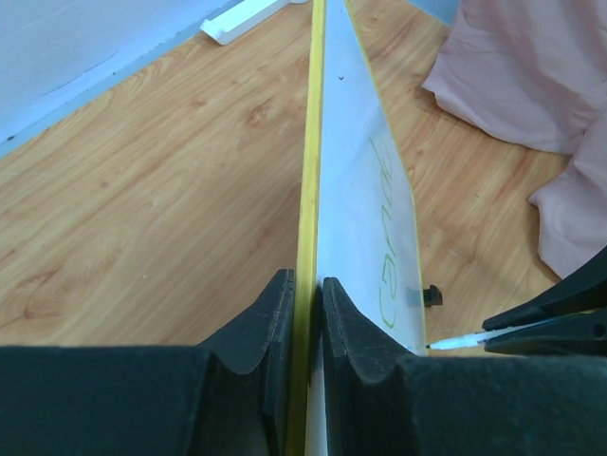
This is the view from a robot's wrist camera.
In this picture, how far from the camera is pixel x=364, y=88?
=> 283 mm.
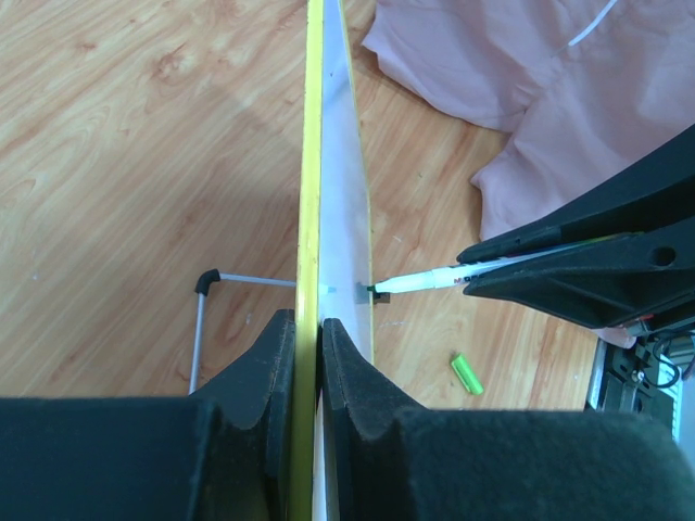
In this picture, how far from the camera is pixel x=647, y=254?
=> 202 mm.
